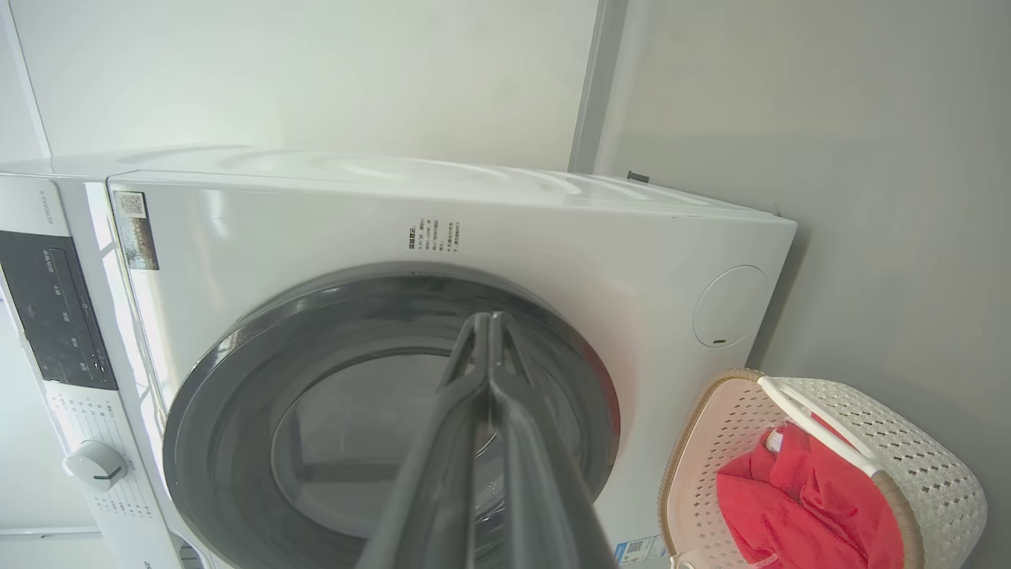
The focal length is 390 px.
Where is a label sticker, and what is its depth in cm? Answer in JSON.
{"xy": [433, 234], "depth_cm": 37.4}
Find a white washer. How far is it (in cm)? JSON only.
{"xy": [275, 273], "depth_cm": 35.7}
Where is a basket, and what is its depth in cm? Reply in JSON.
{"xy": [928, 484], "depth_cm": 28.0}
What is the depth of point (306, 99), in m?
0.799
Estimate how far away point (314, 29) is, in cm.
75.5
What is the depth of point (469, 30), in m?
0.806
